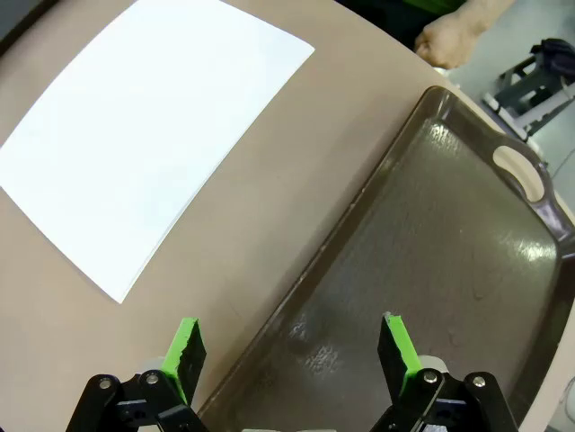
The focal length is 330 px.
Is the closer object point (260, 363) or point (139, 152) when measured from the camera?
point (260, 363)

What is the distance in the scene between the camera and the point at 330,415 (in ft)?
0.731

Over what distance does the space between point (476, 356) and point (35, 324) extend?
39.7 cm

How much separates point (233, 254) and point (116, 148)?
0.136 metres

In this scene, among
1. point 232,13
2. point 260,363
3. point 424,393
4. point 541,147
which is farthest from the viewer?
point 541,147

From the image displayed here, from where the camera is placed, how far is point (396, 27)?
44.4 cm

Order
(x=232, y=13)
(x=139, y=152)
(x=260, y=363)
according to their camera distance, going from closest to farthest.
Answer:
(x=260, y=363) → (x=139, y=152) → (x=232, y=13)

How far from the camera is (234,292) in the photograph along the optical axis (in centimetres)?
23.7

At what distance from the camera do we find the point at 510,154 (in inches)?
11.35

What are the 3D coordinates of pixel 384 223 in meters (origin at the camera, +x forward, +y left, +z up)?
(0.257, -0.079, 0.003)

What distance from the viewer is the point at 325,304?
23.9 centimetres

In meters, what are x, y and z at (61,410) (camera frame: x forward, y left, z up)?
(0.195, 0.197, -0.159)

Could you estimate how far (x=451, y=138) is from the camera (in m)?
0.285

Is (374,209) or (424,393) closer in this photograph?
(424,393)

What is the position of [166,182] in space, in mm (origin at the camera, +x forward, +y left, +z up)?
(244, 97, 36)

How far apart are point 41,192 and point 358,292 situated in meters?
0.287

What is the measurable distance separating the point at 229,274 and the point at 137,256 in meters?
0.074

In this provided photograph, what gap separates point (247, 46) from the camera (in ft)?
0.908

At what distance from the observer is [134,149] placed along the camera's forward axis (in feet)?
0.801

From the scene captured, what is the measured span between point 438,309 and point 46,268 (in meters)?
0.337

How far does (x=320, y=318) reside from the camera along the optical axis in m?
0.237

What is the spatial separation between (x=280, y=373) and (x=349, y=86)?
0.843 feet
